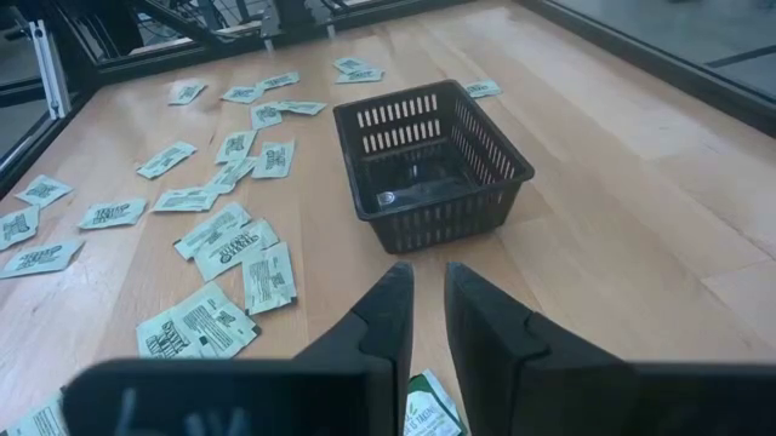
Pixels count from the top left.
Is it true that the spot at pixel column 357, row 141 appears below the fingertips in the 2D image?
no
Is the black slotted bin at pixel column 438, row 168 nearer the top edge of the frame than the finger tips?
yes
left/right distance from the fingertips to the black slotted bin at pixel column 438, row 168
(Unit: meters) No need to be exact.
right by 0.03
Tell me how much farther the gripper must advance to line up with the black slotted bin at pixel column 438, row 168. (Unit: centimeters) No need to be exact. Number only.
24
